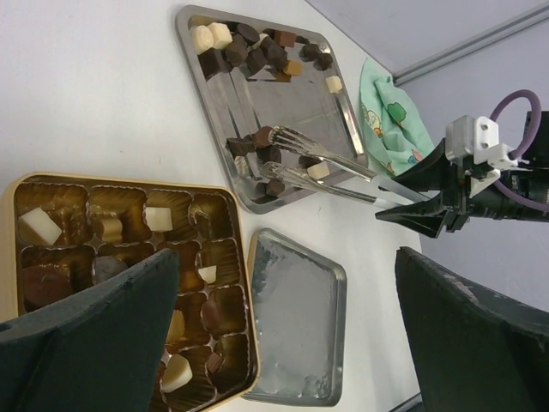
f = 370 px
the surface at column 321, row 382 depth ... 462 millimetres
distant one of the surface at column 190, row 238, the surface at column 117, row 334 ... the surface at column 190, row 238
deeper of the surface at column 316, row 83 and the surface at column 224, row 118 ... the surface at column 316, row 83
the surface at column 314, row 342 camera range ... 468 millimetres
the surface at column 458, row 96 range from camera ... 872 millimetres
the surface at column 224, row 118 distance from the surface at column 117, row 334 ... 376 millimetres
